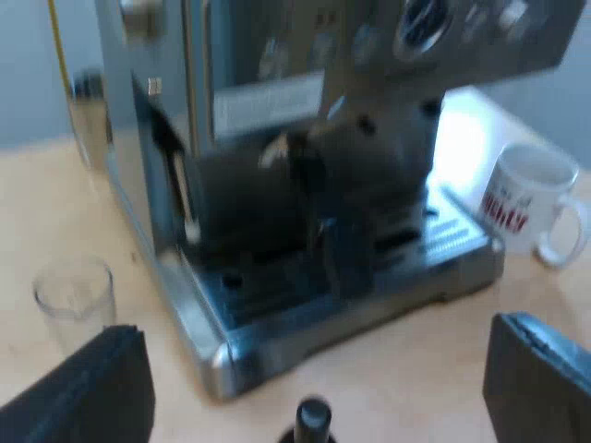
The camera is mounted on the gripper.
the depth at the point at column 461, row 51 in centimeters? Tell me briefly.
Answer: I'd say 35.8 cm.
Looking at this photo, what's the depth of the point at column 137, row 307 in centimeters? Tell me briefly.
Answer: About 52.4 cm from the camera.
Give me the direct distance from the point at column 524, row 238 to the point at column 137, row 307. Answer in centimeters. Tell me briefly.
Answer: 39.9 cm
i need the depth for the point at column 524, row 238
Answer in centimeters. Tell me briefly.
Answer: Approximately 59.5 cm.
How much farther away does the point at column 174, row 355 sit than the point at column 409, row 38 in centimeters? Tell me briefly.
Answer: Roughly 15.9 cm.
